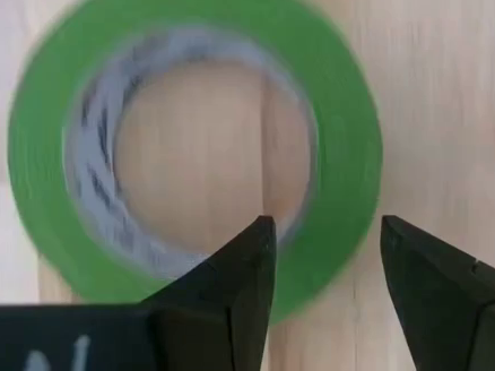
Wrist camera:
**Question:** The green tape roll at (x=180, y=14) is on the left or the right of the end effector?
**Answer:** Left!

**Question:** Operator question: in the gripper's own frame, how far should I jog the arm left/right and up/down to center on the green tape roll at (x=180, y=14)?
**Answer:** In the tool frame, pointing the fingers straight at the green tape roll at (x=180, y=14) calls for a shift of 4.7 cm left and 6.3 cm up.

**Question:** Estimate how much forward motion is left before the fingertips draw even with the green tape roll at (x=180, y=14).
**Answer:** The green tape roll at (x=180, y=14) is 2.9 cm ahead.

